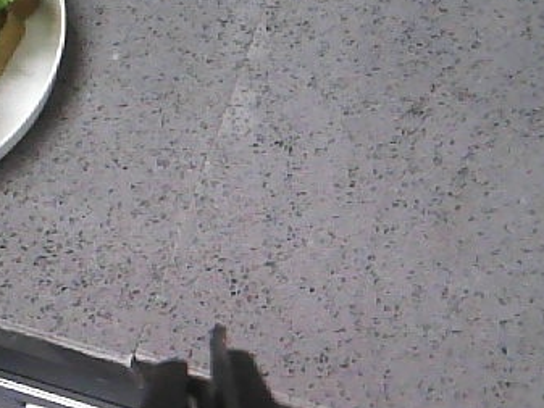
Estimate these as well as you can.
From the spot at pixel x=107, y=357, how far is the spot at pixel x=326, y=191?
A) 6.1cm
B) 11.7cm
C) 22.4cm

B

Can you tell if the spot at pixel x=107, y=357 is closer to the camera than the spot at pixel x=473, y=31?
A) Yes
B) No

A

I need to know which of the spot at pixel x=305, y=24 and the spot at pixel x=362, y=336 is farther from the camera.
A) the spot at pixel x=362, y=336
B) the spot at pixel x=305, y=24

B

